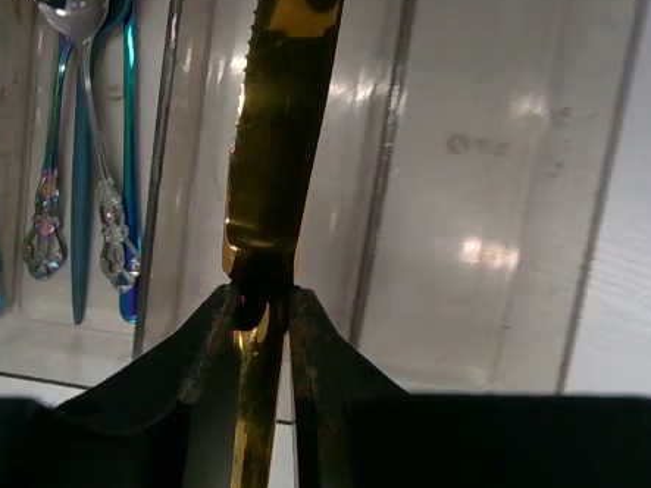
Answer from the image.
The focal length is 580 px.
Can you measure point (x=9, y=124) to the gold knife located at (x=291, y=93)?
A) 0.37 m
B) 0.19 m
C) 0.71 m
D) 1.37 m
-> B
What distance is the gold knife located at (x=291, y=93) from the camera at?
A) 0.04 m
B) 0.12 m
C) 0.07 m
-> B
Looking at this photo, what's the depth of point (x=18, y=181)?
A) 0.26 m
B) 0.85 m
C) 0.57 m
D) 0.38 m
-> A
Which has the larger distance to the camera, point (x=119, y=403) or point (x=487, y=209)?
A) point (x=487, y=209)
B) point (x=119, y=403)
-> A
Compute the depth of point (x=9, y=124) in camera coordinates.
A) 0.12 m
B) 0.25 m
-> B
Estimate how far point (x=487, y=209) lies from point (x=532, y=244) in the physical scene.
A) 0.01 m
B) 0.06 m
C) 0.03 m
D) 0.11 m
-> C
Point (x=632, y=419) and point (x=532, y=244): which is further from the camera?
A) point (x=532, y=244)
B) point (x=632, y=419)
-> A
